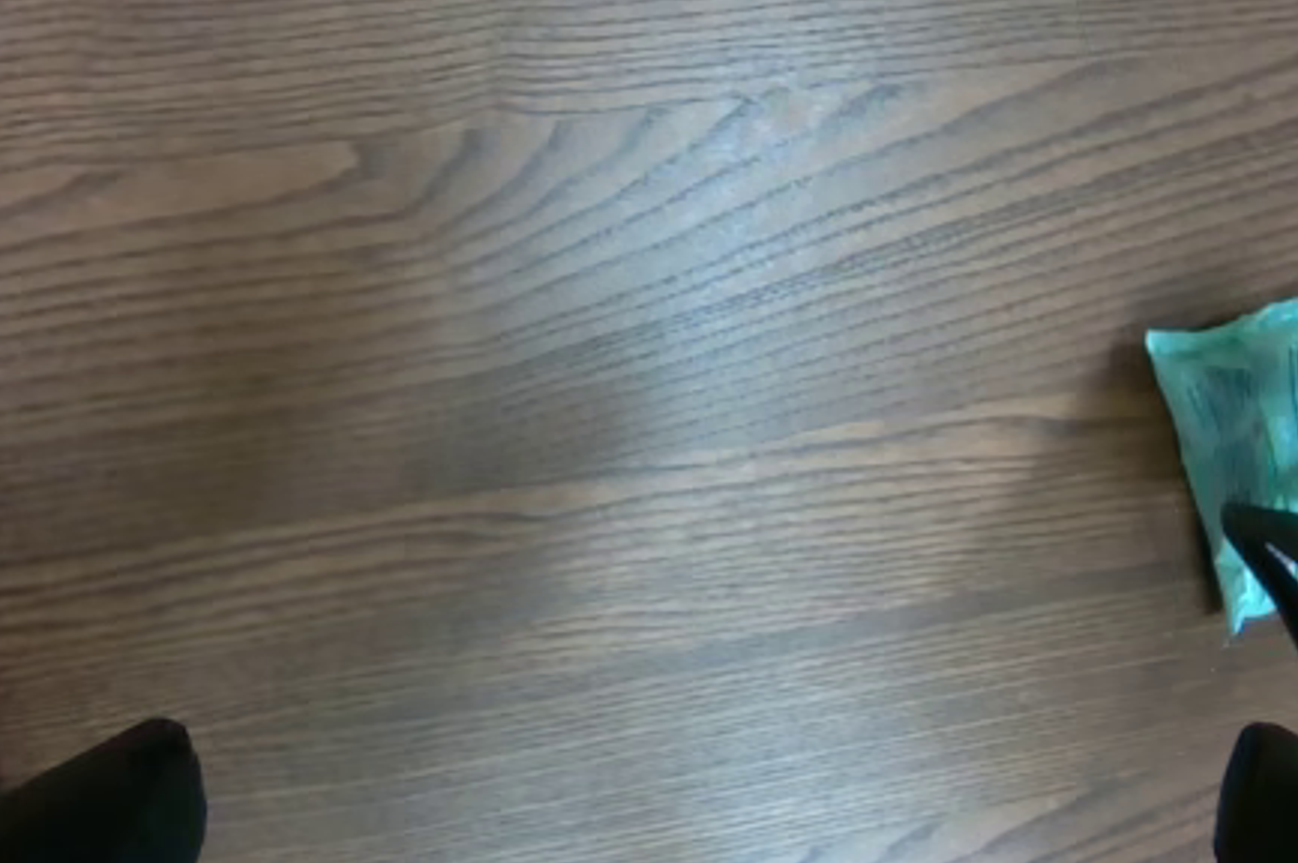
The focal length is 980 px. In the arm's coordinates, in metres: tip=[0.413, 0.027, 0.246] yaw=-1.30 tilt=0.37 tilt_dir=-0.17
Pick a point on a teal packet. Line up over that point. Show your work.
Teal packet: at (1263, 379)
Where the gripper would land: (574, 439)
Error right in the picture ≈ 0.243 m
Error up in the picture ≈ 0.025 m
Picture right, in the arm's axes = (cos(yaw), sin(yaw)) = (cos(-1.30), sin(-1.30)) = (0.267, -0.964)
Picture up, in the arm's axes = (-sin(yaw), cos(yaw)) = (0.964, 0.267)
Move = error right * picture right + error up * picture up = 0.243 * (0.267, -0.964) + 0.025 * (0.964, 0.267) = (0.089, -0.228) m
Target = tip + move = (0.413, 0.027) + (0.089, -0.228) = (0.502, -0.201) m
Length of the move = sqrt(0.089^2 + (-0.228)^2) = 0.245 m
Lined up already (within 0.02 m)? 0.245 >= 0.02, so no
